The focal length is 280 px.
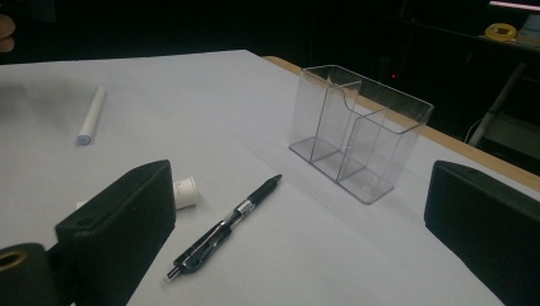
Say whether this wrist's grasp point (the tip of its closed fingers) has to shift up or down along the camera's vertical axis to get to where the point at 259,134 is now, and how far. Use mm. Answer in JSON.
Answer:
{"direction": "up", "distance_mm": 31}

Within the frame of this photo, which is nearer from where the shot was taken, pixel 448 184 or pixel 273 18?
pixel 448 184

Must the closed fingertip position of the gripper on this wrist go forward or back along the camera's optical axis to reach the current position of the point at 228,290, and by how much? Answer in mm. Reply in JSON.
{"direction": "forward", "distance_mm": 78}

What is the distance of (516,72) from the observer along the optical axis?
1.296 metres

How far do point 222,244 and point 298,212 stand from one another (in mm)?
79

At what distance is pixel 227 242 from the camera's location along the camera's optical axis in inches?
8.77

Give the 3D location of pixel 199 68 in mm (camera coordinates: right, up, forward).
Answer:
(-145, 174, 567)

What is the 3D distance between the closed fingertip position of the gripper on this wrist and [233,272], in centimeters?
12.5

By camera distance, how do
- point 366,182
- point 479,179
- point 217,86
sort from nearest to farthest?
1. point 479,179
2. point 366,182
3. point 217,86

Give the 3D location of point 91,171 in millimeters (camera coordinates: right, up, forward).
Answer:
(-177, -18, 271)

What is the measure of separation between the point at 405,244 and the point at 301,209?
9.7 centimetres

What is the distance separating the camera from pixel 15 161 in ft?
0.886

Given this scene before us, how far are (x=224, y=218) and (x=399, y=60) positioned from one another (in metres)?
2.175

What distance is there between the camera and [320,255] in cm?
22.4

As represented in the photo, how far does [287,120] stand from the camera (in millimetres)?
420

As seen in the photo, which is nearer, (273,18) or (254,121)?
(254,121)

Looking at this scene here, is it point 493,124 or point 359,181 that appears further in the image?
point 493,124

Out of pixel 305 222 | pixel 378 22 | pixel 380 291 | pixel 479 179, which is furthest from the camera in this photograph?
pixel 378 22

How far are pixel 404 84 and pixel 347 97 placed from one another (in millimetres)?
1989

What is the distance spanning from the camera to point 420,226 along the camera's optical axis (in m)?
0.267

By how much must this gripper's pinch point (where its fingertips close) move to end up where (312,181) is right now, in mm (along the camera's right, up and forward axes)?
(38, -25, 192)

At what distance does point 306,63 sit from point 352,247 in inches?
62.54

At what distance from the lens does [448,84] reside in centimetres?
173.1

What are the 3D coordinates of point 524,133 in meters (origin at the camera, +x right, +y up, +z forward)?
(1.237, 0.096, 1.339)

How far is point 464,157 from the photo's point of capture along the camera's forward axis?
397 mm

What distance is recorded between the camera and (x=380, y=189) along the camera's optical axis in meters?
0.277

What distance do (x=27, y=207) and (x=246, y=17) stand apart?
123.3 cm
